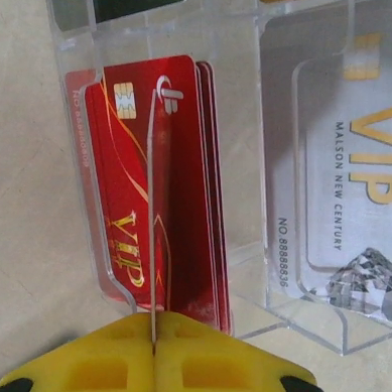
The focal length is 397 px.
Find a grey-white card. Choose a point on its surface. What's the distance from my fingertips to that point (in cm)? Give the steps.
Where the fingertips would meet: pixel (153, 335), depth ≈ 9.3 cm
Grey-white card: pixel (378, 175), depth ≈ 11.0 cm
Forward = object depth − fingertip depth = 11.0 − 9.3 = 1.7 cm
Right of the fingertips ≈ 6.3 cm
Down from the fingertips ≈ -3.8 cm
Straight-line distance = √(forward² + right² + down²) = √(1.7² + 6.3² + (-3.8)²) = 7.6 cm
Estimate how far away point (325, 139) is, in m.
0.114
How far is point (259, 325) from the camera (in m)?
0.205
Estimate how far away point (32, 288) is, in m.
0.154
